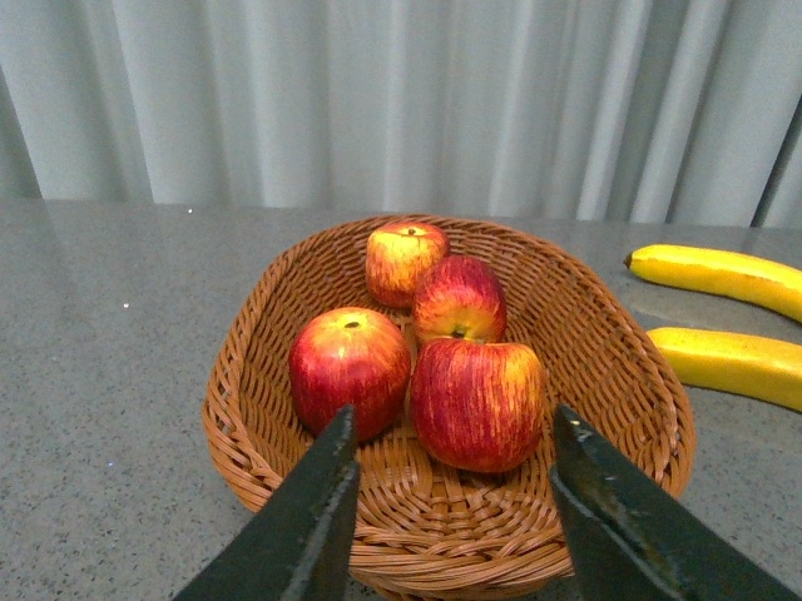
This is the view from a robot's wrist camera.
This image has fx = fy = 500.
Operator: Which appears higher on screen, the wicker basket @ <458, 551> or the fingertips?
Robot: In the frame, the fingertips appear higher than the wicker basket @ <458, 551>.
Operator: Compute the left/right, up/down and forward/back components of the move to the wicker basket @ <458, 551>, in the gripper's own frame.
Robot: Move the gripper 0.9 centimeters to the right, 7.8 centimeters down and 2.2 centimeters forward.
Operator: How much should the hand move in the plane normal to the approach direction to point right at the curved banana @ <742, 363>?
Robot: The alignment correction needed for the curved banana @ <742, 363> in the tool frame is 22.4 centimeters to the right and 13.2 centimeters down.
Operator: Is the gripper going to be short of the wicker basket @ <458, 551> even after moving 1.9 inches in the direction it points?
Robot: No.
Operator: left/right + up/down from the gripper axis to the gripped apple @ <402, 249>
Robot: To line the gripper up with the gripped apple @ <402, 249> in its own frame, it should move 0.7 centimeters to the left and 8.0 centimeters down.
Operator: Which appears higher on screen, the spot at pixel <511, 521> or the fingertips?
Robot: The fingertips are higher in the picture.
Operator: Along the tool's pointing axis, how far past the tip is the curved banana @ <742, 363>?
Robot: 19.6 centimeters.
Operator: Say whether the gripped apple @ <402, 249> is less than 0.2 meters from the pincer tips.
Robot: No.
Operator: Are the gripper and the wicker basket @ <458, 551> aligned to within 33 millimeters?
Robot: No.
